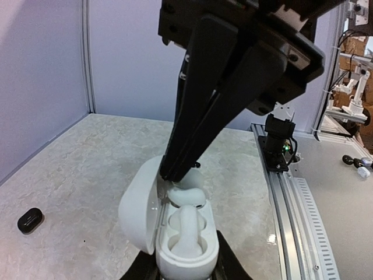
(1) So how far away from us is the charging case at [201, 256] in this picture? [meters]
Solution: 0.061
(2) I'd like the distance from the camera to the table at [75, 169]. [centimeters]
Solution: 48.6
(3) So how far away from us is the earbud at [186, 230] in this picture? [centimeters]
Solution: 7.2
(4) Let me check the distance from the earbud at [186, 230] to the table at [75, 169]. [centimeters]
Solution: 51.5
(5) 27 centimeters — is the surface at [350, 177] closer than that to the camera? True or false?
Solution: false
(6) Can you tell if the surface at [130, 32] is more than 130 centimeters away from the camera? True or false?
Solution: false
